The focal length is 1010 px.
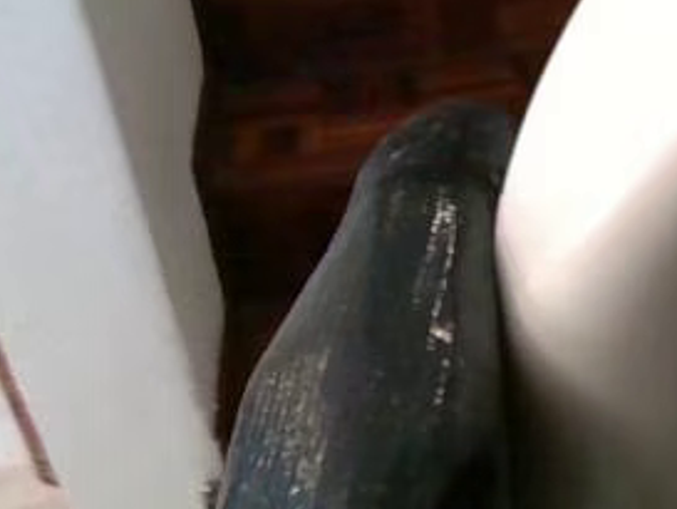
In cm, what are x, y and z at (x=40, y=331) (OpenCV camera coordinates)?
(-23.7, 5.9, 85.7)

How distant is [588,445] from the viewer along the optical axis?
66 mm

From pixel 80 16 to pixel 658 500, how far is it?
688mm

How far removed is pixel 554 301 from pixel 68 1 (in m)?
0.683

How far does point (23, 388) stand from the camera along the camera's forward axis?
89.0 cm

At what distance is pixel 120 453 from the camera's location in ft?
3.039

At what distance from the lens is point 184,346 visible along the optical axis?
0.884m

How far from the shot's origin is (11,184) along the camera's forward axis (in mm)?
776

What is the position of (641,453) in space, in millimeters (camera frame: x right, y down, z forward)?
(20, 13, 65)

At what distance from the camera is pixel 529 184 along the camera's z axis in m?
0.062

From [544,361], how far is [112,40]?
0.752 meters

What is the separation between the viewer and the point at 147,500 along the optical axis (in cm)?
95.6

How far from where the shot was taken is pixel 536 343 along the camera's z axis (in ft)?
0.208

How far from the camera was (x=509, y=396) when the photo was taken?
2.65 inches

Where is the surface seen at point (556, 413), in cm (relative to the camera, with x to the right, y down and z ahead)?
(1.4, 1.0, 6.5)
